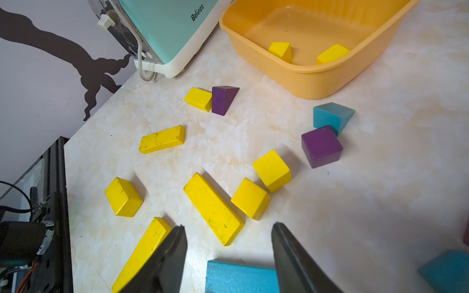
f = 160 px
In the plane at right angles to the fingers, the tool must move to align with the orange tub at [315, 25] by 14.6 cm right and 12.8 cm up.
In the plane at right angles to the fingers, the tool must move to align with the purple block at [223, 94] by 1.0 cm left and 3.3 cm up.
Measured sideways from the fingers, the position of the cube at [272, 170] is 4.6 cm right.
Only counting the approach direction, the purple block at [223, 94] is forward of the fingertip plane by 20.6 cm.
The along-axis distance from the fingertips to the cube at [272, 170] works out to 8.3 cm.
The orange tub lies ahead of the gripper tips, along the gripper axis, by 27.2 cm.
